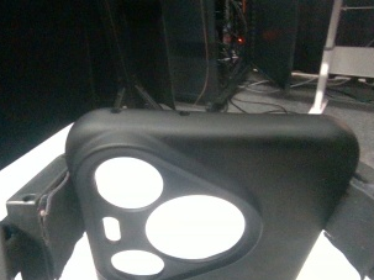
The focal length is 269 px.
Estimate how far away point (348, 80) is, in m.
1.839
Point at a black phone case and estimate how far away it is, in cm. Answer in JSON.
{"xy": [209, 204], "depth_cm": 7.7}
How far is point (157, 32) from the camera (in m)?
1.393
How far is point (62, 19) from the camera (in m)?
1.177
